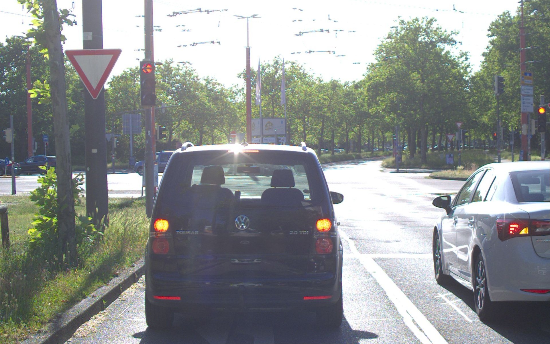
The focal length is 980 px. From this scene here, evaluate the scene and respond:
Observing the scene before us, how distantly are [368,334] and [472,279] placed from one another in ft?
5.69

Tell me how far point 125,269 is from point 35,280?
57.8 inches

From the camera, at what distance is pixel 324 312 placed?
330 inches

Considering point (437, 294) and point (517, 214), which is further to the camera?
point (437, 294)

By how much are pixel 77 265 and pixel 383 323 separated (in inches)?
172

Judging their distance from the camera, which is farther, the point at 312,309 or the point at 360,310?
the point at 360,310

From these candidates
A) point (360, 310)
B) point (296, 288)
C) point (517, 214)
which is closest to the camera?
point (296, 288)

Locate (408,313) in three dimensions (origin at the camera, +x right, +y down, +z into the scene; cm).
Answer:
(131, 140, 952)

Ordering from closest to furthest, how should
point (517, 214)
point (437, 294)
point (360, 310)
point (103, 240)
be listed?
1. point (517, 214)
2. point (360, 310)
3. point (437, 294)
4. point (103, 240)

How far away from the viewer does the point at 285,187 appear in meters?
8.07

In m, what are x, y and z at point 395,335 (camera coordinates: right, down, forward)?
(1.04, 1.42, 8.39)

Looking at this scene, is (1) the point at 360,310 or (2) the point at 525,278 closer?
(2) the point at 525,278

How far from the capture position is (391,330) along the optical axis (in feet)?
28.5

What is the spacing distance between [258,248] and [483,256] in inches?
101

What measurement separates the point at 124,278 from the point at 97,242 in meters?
1.09

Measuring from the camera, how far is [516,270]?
8.28 meters

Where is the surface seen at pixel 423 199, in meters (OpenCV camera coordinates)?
(5.46, 1.10, 35.65)

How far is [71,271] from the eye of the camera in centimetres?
1177

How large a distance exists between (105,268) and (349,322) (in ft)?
13.1

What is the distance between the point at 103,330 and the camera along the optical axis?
8.62 metres

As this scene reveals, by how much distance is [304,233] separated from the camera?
26.3 ft

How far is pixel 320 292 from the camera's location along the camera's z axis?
7949 mm

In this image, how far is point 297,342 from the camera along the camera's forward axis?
808 centimetres
